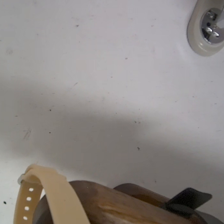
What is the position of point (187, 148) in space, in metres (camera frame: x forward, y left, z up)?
(0.213, -0.067, -0.033)

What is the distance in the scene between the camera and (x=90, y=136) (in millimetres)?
181

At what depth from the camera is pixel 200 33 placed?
0.692 ft

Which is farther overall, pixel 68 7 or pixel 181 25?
pixel 181 25

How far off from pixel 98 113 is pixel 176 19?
0.344 ft

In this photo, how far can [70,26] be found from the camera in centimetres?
17.8

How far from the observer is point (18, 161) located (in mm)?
159

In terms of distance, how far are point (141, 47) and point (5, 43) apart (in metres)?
0.11

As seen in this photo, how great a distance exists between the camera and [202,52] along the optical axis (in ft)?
0.71

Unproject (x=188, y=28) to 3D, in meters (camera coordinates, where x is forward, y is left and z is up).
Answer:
(0.214, -0.064, 0.067)

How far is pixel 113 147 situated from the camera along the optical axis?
187mm

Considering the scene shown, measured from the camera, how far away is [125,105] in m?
0.19

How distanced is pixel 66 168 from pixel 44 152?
0.02 m

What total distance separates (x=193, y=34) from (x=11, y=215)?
209 millimetres

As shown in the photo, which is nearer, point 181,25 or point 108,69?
point 108,69

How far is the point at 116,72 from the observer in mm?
191

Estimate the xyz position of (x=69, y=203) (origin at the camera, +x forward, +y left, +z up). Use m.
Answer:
(0.082, 0.017, -0.034)

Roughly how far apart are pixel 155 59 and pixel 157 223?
0.14 meters

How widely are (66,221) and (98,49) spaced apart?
0.460 feet

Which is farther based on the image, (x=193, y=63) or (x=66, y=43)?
(x=193, y=63)

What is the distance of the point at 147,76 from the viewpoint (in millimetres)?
201
